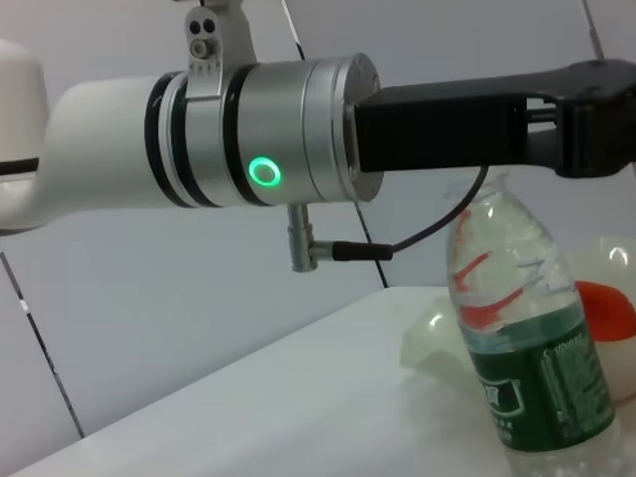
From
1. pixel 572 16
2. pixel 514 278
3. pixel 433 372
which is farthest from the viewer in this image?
pixel 572 16

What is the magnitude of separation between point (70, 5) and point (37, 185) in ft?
1.75

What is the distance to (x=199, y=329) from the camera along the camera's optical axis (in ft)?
2.90

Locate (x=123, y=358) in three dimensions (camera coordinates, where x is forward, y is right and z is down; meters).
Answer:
(0.852, -0.214, 0.132)

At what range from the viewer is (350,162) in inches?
12.58

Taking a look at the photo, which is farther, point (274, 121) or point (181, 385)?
point (181, 385)

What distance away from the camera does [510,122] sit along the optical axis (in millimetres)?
297

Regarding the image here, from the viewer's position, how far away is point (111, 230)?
2.785ft

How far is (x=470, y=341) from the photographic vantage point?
393 millimetres

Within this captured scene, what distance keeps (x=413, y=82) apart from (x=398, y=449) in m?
0.41

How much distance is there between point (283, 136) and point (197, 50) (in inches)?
2.18

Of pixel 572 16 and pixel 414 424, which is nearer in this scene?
pixel 414 424

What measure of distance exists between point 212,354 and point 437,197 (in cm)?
31.0

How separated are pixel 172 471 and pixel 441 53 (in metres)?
0.45

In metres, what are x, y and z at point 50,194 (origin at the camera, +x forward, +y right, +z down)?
(0.367, -0.126, -0.021)

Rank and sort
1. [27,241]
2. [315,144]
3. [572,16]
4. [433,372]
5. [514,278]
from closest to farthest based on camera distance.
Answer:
1. [315,144]
2. [514,278]
3. [433,372]
4. [572,16]
5. [27,241]

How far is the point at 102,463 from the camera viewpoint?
0.70m

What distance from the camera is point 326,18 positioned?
87.2 centimetres

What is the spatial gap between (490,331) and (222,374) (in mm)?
518

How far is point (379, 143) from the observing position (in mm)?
319

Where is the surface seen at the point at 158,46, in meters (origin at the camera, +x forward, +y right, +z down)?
(0.870, -0.177, -0.212)

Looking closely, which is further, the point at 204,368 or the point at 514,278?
the point at 204,368

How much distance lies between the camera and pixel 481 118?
30.0cm
